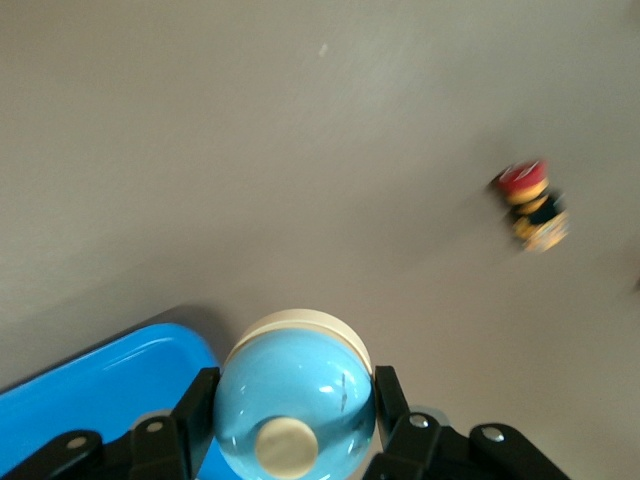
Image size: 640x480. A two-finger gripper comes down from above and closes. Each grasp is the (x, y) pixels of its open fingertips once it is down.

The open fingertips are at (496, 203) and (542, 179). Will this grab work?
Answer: Yes

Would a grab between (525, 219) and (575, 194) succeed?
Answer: No

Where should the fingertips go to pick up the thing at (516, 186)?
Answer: [[502, 220], [553, 190]]

